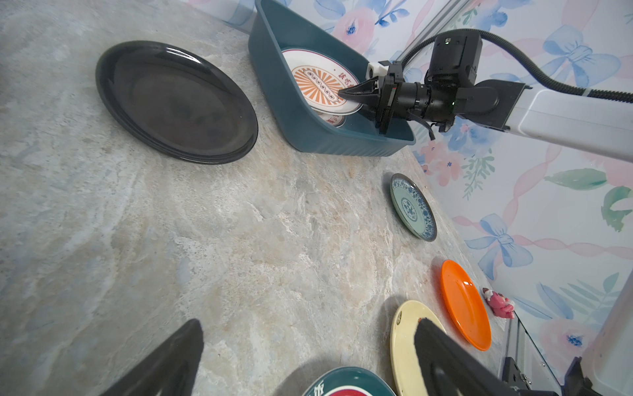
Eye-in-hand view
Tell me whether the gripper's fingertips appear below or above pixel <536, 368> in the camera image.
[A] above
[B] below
A
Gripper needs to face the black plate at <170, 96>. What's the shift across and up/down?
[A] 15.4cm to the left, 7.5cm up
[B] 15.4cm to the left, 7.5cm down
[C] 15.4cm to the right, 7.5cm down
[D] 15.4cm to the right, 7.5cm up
A
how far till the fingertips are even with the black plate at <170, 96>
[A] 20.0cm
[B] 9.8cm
A
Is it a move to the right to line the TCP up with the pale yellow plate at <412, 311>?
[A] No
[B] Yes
B
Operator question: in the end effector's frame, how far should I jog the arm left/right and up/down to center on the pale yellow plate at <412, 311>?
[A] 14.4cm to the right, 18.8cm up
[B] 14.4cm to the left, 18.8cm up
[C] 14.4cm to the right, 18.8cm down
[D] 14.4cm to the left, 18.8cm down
C
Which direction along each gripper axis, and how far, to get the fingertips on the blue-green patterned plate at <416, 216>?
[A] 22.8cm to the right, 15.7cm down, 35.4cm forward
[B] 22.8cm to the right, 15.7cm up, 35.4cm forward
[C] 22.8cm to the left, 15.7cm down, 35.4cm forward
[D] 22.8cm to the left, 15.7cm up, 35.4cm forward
A
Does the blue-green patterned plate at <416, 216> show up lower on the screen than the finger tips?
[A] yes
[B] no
B
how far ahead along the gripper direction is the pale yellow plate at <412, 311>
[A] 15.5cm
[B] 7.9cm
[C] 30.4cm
A
